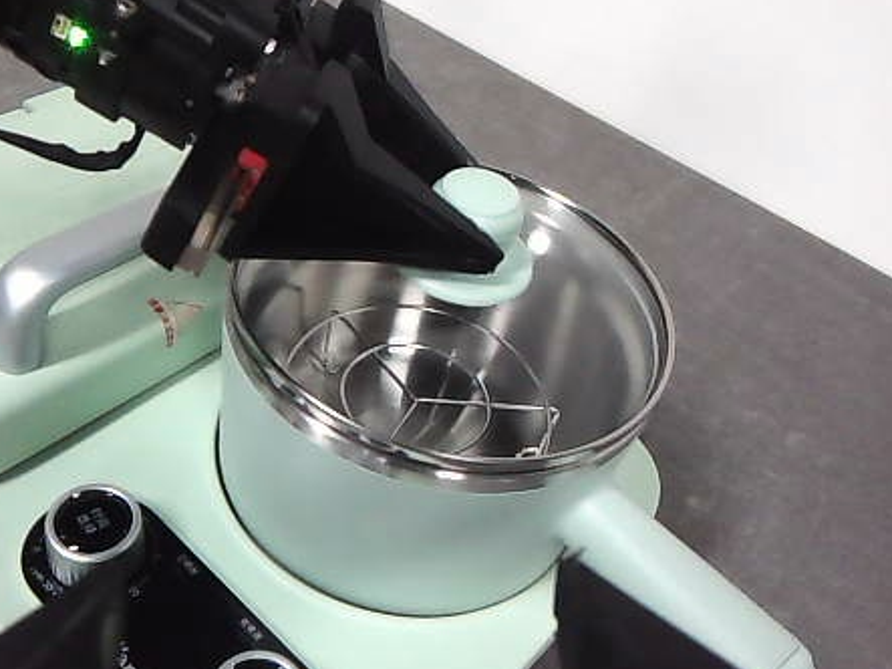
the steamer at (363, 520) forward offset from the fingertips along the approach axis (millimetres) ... 154
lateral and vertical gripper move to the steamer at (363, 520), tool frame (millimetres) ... right 8, then down 79
